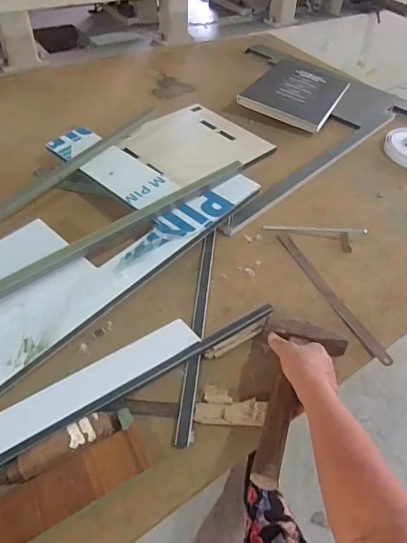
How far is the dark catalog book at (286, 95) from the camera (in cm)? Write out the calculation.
Edges: (236, 102), (349, 83)
Real span across the view ≈ 33.1 cm
Span in the image = √((349 − 236)² + (102 − 83)²) = 115 px
Focal length ≈ 420 px
Distance = focal length × real span ÷ span in the image = 420 × 33.1 ÷ 115 = 120.9 cm
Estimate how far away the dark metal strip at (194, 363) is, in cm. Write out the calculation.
Edges: (211, 231), (180, 448)
Real span across the view ≈ 34.2 cm
Span in the image = √((211 − 180)² + (448 − 231)²) = 219 px
Distance = focal length × real span ÷ span in the image = 420 × 34.2 ÷ 219 = 65.6 cm
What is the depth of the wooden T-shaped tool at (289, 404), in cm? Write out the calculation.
Edges: (294, 320), (277, 489)
Real span across the view ≈ 22.6 cm
Span in the image = √((294 − 277)² + (489 − 320)²) = 170 px
Distance = focal length × real span ÷ span in the image = 420 × 22.6 ÷ 170 = 55.8 cm
